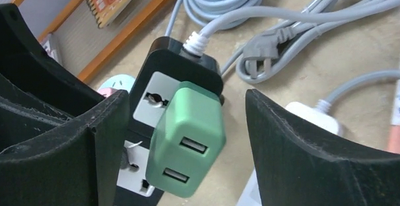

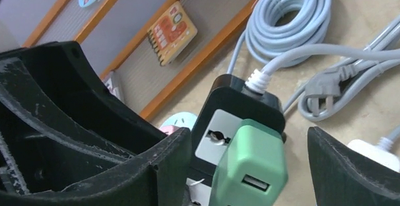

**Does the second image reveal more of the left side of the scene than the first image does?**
yes

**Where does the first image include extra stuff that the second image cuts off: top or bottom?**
bottom

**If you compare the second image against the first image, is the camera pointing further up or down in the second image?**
up

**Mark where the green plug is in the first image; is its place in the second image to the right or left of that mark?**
right

